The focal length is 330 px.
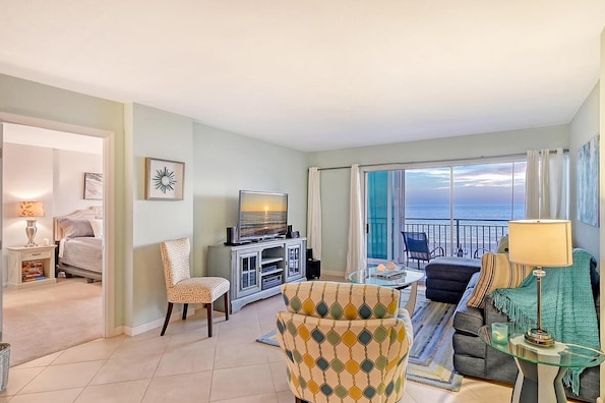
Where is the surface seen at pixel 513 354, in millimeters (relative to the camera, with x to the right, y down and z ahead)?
(1144, 827, 1758)

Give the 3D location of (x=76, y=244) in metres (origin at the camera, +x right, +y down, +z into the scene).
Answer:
(-4.03, 0.77, 6.03)

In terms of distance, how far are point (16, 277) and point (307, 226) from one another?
492cm

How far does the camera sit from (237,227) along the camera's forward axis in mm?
4478

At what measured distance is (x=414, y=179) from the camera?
21.0ft

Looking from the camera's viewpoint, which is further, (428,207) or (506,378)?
(428,207)

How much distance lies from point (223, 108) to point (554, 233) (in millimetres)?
3198

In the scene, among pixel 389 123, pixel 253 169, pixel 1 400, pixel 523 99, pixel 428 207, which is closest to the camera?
pixel 1 400

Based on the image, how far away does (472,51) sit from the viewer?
229 cm

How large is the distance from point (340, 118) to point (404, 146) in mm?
1979

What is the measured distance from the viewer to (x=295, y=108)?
3689 mm

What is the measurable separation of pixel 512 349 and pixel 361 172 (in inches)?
175

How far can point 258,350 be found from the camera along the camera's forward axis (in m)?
3.07

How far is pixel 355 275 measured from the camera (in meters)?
3.84

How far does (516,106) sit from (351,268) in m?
3.63

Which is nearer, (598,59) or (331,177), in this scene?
(598,59)

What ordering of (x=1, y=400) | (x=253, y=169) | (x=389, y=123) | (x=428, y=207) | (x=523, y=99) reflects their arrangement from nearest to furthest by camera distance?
(x=1, y=400) → (x=523, y=99) → (x=389, y=123) → (x=253, y=169) → (x=428, y=207)

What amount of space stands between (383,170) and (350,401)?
4.47 m

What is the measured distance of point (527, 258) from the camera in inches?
72.0

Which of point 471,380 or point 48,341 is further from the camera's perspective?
point 48,341

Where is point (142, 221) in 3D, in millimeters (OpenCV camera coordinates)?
(-1691, 209, 3554)

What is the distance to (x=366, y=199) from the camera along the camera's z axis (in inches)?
240

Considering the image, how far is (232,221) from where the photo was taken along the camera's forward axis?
4.85 m
